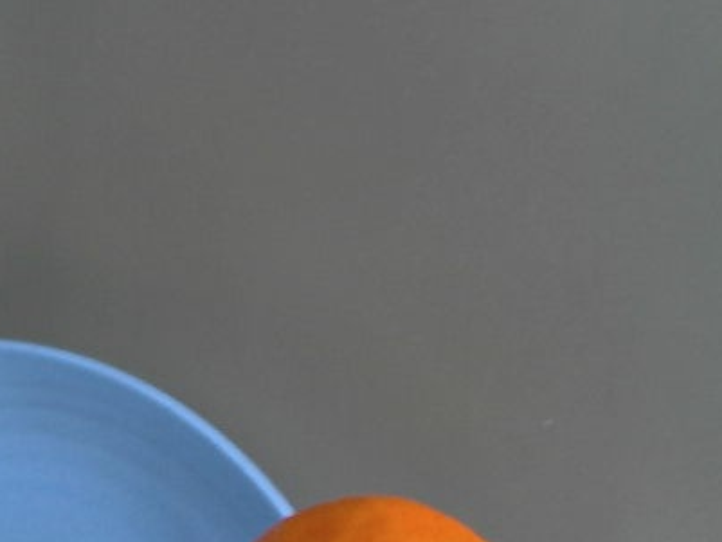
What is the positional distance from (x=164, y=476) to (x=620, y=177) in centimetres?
15.4

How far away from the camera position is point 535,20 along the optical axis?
0.240 m

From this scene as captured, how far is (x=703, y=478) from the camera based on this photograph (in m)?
0.233

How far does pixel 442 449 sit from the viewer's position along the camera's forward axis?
0.791ft

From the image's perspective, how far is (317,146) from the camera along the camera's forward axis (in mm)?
247

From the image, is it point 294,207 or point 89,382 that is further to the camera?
point 294,207

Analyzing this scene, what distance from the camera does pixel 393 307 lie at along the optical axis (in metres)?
0.244

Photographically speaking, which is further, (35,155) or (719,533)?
(35,155)

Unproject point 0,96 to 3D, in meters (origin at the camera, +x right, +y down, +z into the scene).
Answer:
(-0.116, -0.056, 0.259)

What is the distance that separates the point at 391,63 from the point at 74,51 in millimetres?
100

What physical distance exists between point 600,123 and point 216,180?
0.368ft

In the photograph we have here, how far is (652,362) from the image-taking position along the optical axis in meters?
0.235

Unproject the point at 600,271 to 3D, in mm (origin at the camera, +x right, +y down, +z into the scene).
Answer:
(66, 0, 237)

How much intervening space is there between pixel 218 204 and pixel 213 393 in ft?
0.188

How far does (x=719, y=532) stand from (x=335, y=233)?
0.132m

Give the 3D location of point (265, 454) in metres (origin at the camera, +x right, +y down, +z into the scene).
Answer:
(-0.028, 0.055, 0.247)

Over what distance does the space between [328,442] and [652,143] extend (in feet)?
0.409

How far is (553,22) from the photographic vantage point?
0.787 ft

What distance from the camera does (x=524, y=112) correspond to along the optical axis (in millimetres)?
240

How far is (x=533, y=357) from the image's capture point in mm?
239
